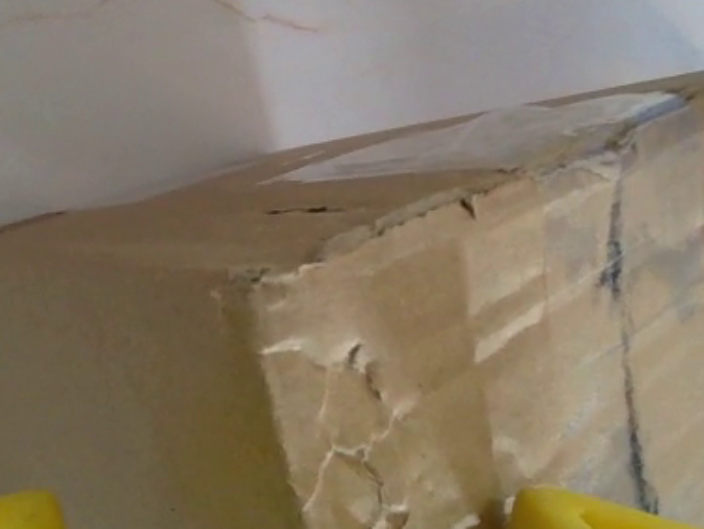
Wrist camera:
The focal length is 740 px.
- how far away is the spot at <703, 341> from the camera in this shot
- about 13.1 centimetres
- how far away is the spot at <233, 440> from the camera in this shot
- about 7.5 centimetres
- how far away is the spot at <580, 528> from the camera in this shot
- about 8.0 centimetres
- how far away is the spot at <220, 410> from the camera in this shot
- about 7.6 centimetres
